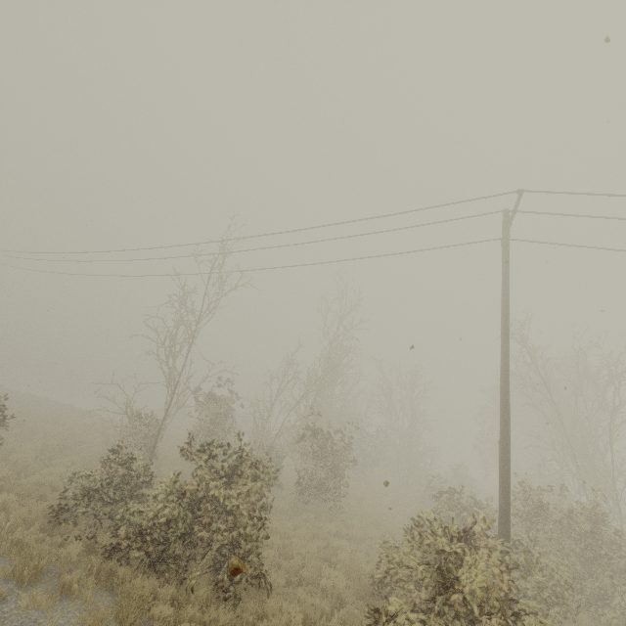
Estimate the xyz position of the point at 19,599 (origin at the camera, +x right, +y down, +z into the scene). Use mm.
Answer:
(-5601, 5452, 5965)

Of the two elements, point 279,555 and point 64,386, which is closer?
point 279,555

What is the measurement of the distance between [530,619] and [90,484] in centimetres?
1033

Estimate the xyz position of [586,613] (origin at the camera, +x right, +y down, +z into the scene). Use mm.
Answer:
(7806, 8588, 8938)

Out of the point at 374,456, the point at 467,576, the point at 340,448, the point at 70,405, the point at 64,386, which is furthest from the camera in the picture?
the point at 64,386

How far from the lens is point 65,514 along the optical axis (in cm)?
956

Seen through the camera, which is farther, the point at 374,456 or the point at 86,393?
the point at 86,393

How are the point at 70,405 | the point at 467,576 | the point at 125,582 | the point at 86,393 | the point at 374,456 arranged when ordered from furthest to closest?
1. the point at 86,393
2. the point at 70,405
3. the point at 374,456
4. the point at 125,582
5. the point at 467,576

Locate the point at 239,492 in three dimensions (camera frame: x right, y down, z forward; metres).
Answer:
(-1.77, 4.29, 7.49)

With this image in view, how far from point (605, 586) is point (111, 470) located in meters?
14.9

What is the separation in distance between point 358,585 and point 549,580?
15.7 feet

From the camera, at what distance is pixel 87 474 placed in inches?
347

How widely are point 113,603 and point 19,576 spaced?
1993 mm

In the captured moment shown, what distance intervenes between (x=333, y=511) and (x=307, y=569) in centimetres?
738

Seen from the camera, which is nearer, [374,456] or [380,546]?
[380,546]

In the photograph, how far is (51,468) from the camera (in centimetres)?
1204

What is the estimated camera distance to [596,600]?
9.23 metres

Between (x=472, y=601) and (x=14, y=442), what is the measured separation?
63.9 feet

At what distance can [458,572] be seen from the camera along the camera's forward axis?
207 inches

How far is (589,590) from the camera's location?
920cm

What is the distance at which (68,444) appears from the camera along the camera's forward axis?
1714 centimetres

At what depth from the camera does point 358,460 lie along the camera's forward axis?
26.0 m
